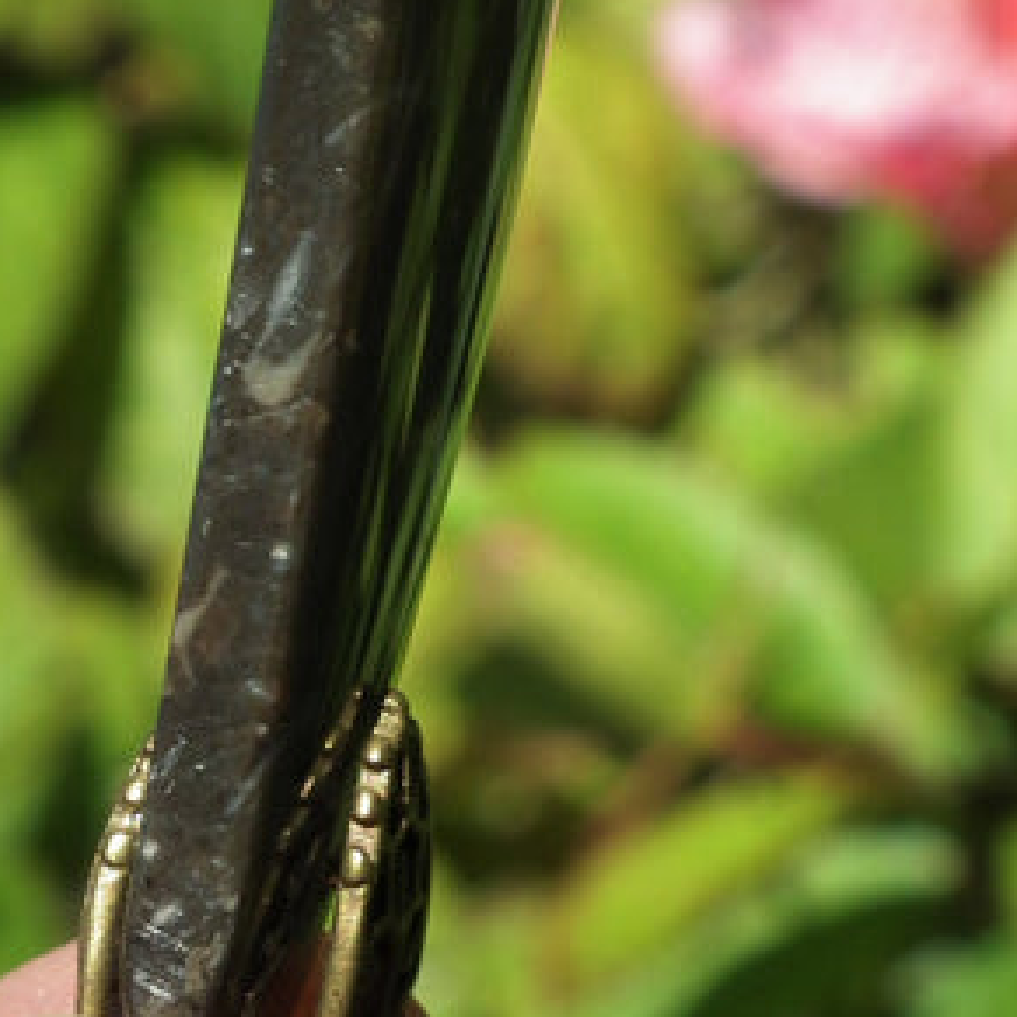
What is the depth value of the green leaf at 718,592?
13.4 inches
